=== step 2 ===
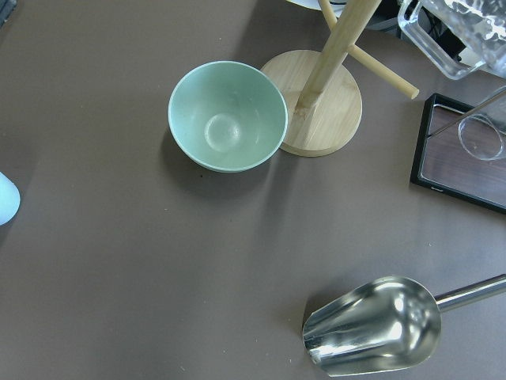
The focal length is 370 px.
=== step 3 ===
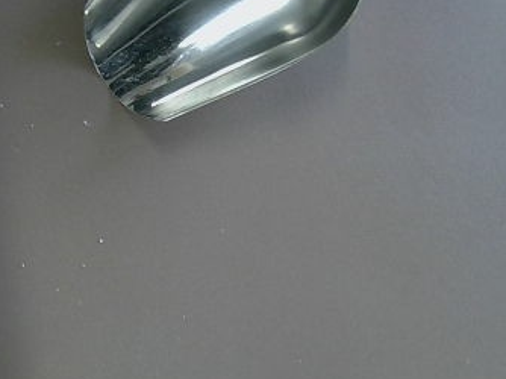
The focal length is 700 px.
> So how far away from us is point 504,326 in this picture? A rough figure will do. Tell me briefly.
Somewhere near 41 cm.
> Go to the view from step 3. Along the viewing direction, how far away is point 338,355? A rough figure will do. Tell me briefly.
I'd say 39 cm.
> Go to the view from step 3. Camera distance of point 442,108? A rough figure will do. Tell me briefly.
About 39 cm from the camera.
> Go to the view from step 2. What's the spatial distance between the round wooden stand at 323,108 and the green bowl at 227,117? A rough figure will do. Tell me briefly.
Estimated: 13 cm.
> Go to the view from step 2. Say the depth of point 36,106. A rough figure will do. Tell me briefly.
Roughly 44 cm from the viewpoint.
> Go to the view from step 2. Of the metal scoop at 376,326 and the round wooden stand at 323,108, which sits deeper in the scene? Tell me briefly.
That would be the round wooden stand.
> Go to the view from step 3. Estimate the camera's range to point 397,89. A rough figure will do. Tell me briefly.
Roughly 39 cm.
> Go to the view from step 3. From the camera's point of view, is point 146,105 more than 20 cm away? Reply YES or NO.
YES.
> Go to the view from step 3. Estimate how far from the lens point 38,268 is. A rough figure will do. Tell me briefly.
Looks like 36 cm.
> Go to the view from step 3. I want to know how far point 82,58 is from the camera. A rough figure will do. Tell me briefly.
About 36 cm.
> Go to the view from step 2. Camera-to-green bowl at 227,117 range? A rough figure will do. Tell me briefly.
Maybe 46 cm.
